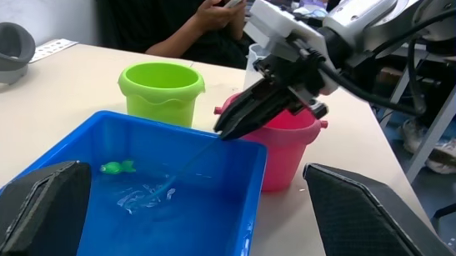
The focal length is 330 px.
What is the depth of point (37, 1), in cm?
75.4
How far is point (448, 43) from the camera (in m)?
0.266
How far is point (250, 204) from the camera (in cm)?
23.8
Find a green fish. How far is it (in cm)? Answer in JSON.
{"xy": [114, 168], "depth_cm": 36.5}
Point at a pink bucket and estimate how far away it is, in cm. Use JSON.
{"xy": [293, 136], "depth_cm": 27.0}
